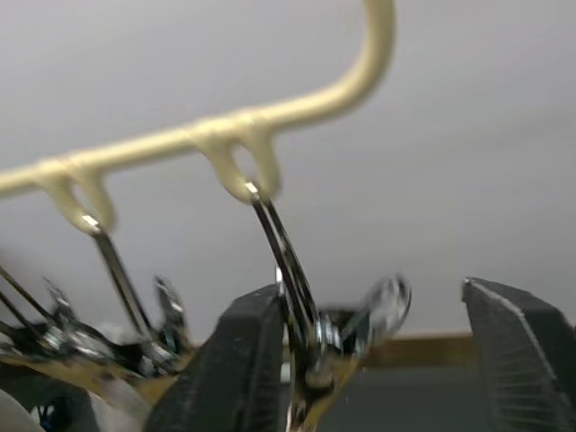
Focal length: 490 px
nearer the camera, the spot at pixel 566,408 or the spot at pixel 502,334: The spot at pixel 566,408.
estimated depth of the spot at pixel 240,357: 7.3cm.
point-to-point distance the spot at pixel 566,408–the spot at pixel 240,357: 4.6cm.
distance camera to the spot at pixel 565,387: 6.1cm.
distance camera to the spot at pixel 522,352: 7.2cm.
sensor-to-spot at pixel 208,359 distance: 7.3cm.
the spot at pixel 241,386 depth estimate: 6.7cm.
